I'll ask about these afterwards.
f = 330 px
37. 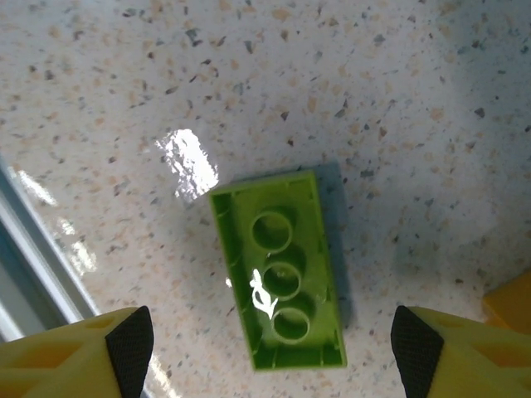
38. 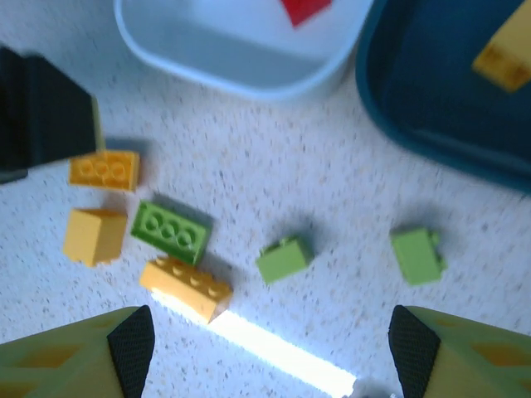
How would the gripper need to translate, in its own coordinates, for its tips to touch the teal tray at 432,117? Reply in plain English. Estimate: 10.9 cm to the right, 2.8 cm up and 15.1 cm forward.
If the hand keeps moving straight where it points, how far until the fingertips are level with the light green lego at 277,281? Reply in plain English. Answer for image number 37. About 1.5 cm, forward only.
